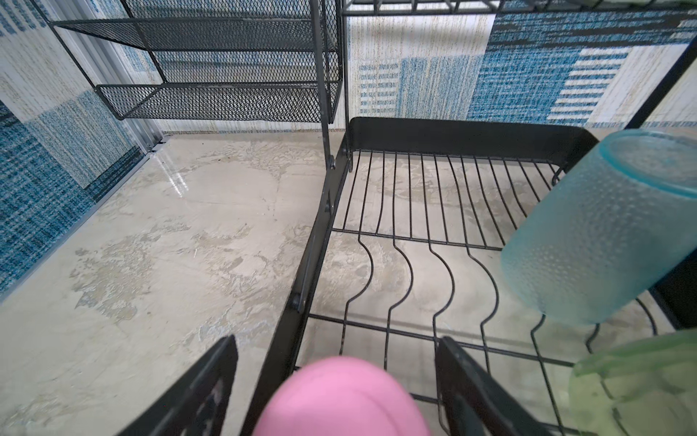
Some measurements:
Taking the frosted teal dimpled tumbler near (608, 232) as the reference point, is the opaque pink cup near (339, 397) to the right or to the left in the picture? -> left
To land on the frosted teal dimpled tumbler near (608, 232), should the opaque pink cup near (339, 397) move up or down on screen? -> up
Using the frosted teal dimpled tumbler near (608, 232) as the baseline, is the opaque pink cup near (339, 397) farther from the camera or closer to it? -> closer
